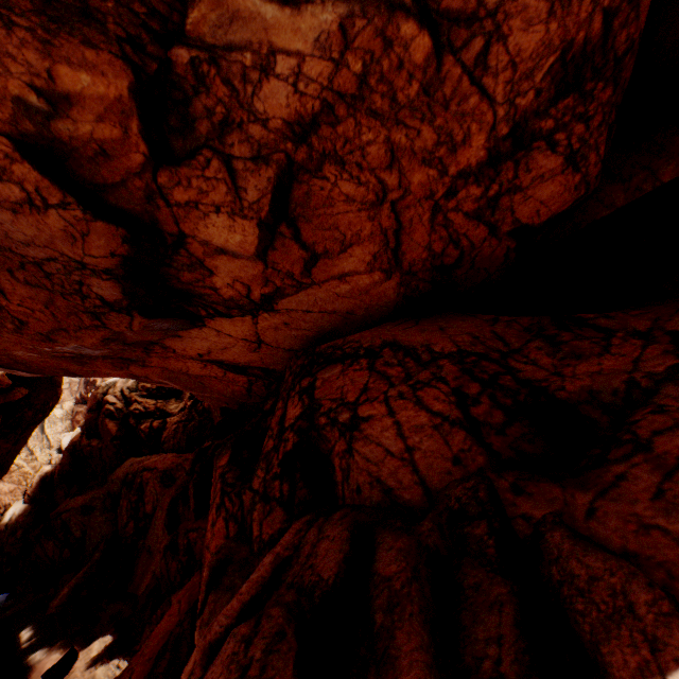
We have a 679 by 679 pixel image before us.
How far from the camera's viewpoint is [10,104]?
468cm

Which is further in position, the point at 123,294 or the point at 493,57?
the point at 123,294

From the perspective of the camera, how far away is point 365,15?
14.8 ft

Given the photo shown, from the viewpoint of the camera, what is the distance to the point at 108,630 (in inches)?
725

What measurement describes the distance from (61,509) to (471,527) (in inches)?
1574

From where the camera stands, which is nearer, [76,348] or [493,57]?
[493,57]

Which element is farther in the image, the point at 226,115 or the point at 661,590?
the point at 226,115

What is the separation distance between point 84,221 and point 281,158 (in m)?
3.81

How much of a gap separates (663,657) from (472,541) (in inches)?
66.3

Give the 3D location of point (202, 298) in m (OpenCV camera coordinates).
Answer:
(-3.37, -1.00, 8.32)

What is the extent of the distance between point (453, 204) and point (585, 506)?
5.10m

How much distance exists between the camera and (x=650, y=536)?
126 inches

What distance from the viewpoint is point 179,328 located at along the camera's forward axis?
9.38m

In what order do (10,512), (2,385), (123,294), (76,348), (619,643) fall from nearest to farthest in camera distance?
(619,643) → (123,294) → (76,348) → (2,385) → (10,512)

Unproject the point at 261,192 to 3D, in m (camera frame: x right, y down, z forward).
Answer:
(-1.37, -2.58, 5.96)

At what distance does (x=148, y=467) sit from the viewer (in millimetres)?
26875

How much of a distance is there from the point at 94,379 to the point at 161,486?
2669 cm

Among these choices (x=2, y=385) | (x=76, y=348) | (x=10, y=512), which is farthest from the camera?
(x=10, y=512)

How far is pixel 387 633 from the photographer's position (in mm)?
3061

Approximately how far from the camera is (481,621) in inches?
129

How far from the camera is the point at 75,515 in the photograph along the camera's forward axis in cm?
3038

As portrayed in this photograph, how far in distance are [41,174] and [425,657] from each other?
8213 millimetres

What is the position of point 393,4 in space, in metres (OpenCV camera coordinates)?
(0.69, -4.34, 4.40)
